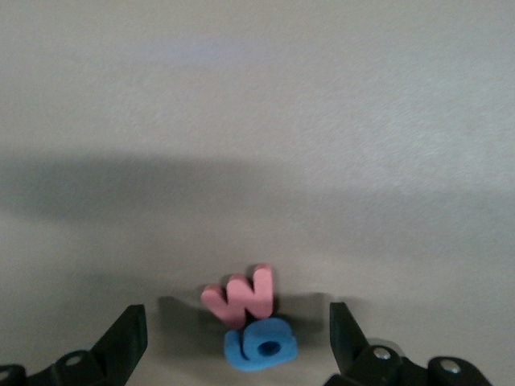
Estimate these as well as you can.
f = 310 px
* **range to the blue letter at [259, 346] from gripper tips:** 2 cm
* **the red letter at [240, 297] from fingertips, gripper axes:** 0 cm right, then 1 cm up, then 1 cm back
